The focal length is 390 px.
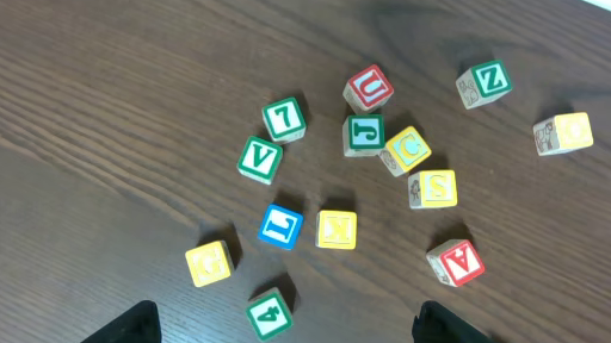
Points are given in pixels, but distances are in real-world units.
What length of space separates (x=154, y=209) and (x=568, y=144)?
36.3 cm

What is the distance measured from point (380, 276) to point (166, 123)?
0.779 ft

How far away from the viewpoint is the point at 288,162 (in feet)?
1.16

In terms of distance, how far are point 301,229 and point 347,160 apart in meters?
0.08

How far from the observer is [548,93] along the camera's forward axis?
0.38 metres

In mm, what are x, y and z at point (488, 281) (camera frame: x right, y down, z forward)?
(162, 98, 347)

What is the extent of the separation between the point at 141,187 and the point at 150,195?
12 millimetres

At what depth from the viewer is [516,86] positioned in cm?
37.9

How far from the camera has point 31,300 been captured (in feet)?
1.04

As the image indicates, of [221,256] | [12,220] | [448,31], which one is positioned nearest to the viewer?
[221,256]

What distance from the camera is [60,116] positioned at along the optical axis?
0.35 metres

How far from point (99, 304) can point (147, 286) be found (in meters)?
0.04

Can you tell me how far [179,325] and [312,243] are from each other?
0.443 ft

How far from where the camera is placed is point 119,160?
13.50 inches

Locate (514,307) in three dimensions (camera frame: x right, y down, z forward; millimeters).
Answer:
(184, 121, 345)

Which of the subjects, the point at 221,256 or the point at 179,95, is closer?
the point at 221,256

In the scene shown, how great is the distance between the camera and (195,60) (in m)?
0.36

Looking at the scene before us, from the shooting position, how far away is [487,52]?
1.257ft

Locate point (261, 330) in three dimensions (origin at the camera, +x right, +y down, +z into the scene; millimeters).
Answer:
(-35, 126, 300)

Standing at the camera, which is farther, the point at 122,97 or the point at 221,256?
the point at 122,97

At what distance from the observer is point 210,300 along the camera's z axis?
32.9 centimetres

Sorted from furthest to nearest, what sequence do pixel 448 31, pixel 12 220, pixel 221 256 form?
pixel 448 31
pixel 12 220
pixel 221 256

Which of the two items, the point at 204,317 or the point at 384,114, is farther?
the point at 384,114
